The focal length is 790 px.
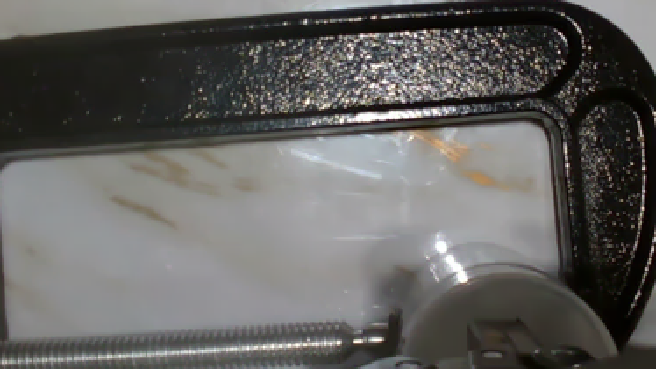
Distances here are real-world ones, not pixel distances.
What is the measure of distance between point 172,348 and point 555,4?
19.2 centimetres

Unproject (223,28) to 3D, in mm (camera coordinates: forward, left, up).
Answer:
(301, 40, 59)

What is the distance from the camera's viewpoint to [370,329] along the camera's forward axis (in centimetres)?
30.3

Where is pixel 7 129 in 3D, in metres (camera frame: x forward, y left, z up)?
(0.308, 0.121, 0.021)

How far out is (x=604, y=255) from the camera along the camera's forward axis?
0.293m

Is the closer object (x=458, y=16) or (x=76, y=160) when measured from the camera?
(x=458, y=16)

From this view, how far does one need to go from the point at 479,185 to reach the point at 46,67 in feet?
0.567

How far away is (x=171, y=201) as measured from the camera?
317 mm

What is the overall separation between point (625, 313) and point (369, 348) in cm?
9.6

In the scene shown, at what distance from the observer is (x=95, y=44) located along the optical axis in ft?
1.000

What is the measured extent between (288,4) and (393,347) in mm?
139

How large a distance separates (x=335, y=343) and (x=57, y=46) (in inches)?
6.07

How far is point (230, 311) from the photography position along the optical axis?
12.46 inches

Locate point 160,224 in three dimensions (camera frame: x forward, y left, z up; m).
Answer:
(0.318, 0.066, -0.015)

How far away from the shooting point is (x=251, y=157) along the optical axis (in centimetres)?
31.5

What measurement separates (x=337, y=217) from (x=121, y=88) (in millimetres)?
96

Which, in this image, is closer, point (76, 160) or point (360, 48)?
point (360, 48)

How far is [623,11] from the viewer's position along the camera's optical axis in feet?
0.995

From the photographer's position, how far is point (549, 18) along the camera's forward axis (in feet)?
0.961

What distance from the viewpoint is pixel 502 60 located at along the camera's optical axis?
0.295 meters
